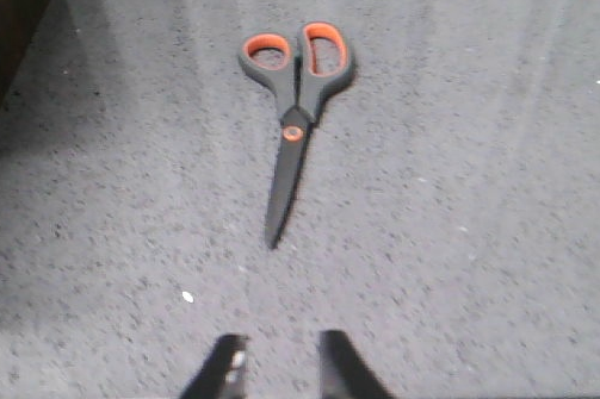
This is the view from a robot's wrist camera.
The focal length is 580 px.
- Which side would I find the scissors on relative to my fingers, left or right?
- My answer: right.
- How far forward of the tool tip is the scissors, along the tool axis?
- That'd be 27.6cm.
- Vertically, in the gripper's view, how far is the scissors from the jaws' center line?
- You need 1.7cm up.
